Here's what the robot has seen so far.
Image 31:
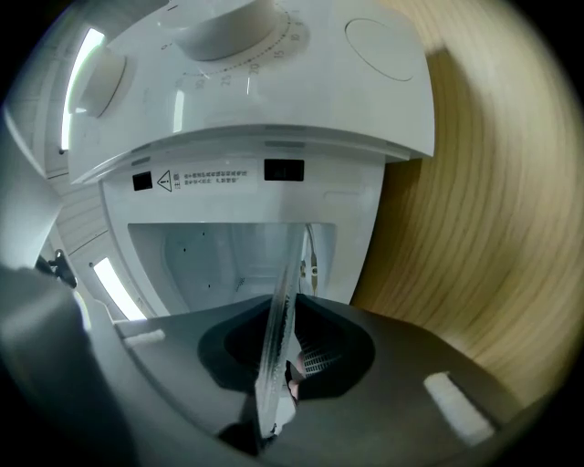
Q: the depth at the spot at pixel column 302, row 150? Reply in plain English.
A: About 6.6 cm from the camera.
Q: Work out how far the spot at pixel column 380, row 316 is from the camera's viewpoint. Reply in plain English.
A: It's 6.4 cm away.
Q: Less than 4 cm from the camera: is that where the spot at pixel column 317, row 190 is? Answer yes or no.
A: no
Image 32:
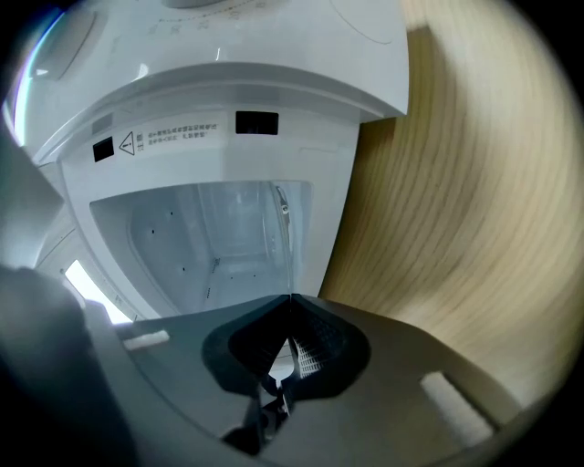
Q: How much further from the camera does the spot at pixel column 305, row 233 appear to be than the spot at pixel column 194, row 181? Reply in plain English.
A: The spot at pixel column 305, row 233 sits 3.6 cm further back.
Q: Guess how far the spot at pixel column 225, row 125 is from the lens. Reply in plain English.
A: The spot at pixel column 225, row 125 sits about 5.4 cm away.
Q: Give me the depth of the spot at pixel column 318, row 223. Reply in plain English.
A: Roughly 9.7 cm from the viewpoint.
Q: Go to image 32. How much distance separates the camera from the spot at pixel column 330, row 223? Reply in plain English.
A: 9.9 cm.
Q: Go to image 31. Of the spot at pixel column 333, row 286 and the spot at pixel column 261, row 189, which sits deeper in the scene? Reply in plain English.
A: The spot at pixel column 333, row 286, it's more distant.
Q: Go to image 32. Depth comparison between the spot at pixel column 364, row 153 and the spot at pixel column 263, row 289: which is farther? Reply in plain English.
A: The spot at pixel column 263, row 289 is more distant.
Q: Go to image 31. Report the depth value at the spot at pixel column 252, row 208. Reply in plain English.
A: It's 7.6 cm away.
